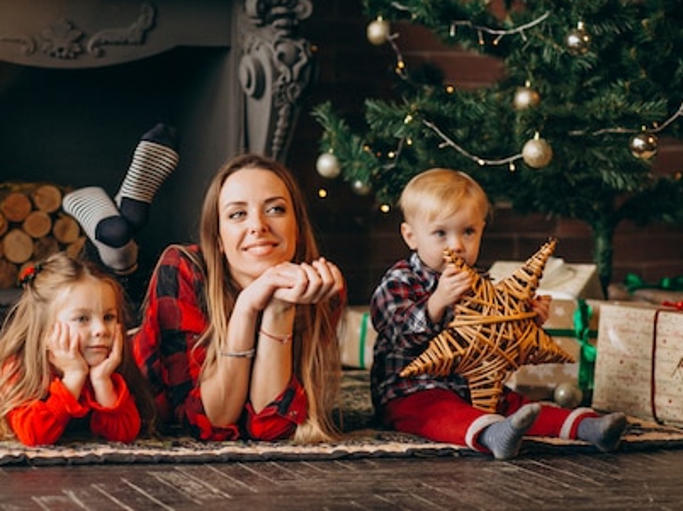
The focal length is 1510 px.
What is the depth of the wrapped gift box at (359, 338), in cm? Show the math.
Edge pixels: (357, 306), (357, 369)
Real span ≈ 17.5 cm
Apparent span = 369 - 306 = 63 px
Distance = focal length × real span / apparent span = 1510 × 17.5 / 63 = 419.4 cm
